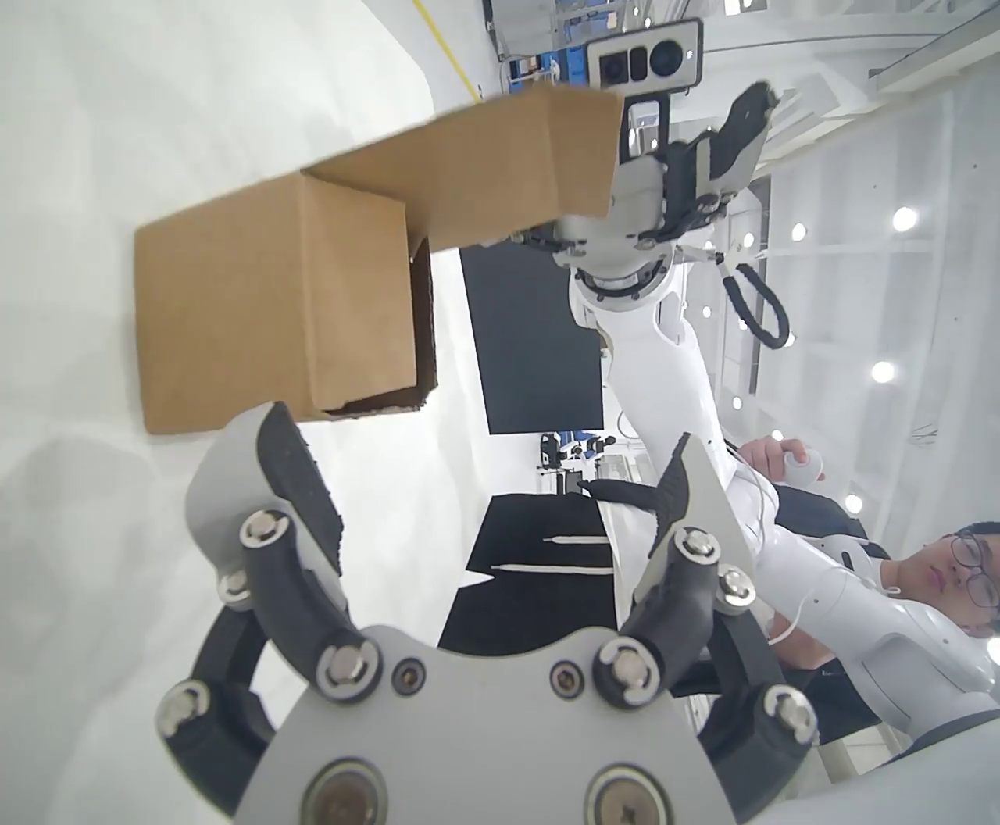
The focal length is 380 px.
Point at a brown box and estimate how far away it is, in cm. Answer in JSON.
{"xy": [293, 287], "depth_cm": 11.9}
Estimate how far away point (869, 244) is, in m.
4.718
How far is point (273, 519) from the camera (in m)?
0.076
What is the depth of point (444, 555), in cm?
41.0
